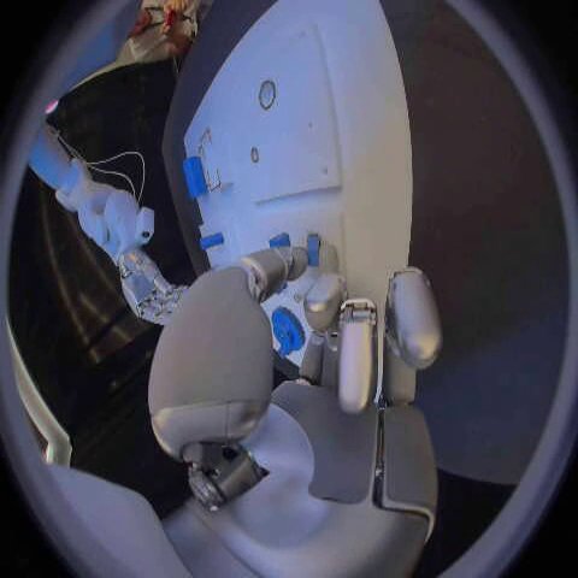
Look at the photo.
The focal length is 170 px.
How far is the blue gear at (288, 330) from where the picture was taken? In centimeters, please. Return JSON.
Answer: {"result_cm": 21.9}
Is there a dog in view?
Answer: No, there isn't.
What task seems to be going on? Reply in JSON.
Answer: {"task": "a robot hand reaching for or handling blue parts on a white panel"}
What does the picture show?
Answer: A grey robotic hand reaches toward a white panel fitted with blue parts, while a second robot arm is visible on the left.
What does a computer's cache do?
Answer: Stores frequently used data for quick access.
